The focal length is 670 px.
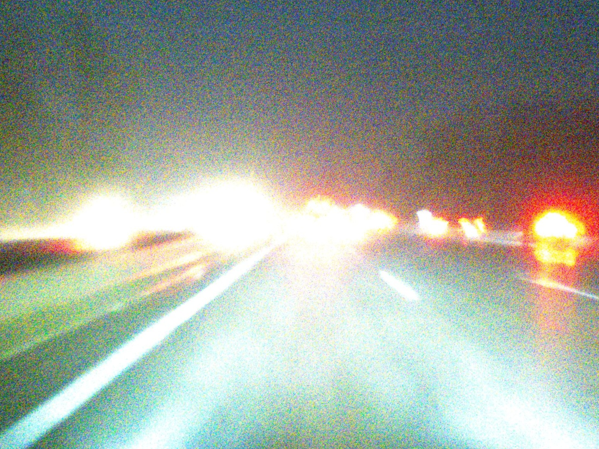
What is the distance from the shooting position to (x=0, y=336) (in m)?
7.18

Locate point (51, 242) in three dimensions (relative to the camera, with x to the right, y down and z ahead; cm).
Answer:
(-490, 35, 1350)

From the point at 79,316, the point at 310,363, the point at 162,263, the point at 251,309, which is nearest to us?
the point at 310,363

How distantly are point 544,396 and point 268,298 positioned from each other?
7.13 m

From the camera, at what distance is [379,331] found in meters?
8.93

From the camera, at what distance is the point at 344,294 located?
1293 centimetres

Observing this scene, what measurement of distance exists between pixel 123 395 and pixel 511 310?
7.12 m

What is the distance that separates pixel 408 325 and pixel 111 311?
4.52 metres

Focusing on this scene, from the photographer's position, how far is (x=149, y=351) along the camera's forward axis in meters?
7.86

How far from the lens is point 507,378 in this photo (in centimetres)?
638

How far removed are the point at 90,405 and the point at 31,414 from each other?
477 mm

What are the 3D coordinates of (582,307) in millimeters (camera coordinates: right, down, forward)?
(5001, 1405, 11606)

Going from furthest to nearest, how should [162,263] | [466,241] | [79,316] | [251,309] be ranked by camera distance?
[466,241]
[162,263]
[251,309]
[79,316]

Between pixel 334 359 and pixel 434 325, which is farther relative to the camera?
pixel 434 325

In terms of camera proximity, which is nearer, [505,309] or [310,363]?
[310,363]

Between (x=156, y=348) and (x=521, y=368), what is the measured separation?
4.09 metres

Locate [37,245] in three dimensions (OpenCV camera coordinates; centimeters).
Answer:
(-487, 37, 1267)

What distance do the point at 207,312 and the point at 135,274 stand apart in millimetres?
2402

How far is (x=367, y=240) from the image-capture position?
48300 millimetres

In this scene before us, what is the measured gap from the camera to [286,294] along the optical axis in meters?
12.7

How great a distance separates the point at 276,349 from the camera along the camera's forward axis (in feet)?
25.7

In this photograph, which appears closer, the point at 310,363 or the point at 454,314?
the point at 310,363

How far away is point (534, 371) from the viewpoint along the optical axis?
6.81m
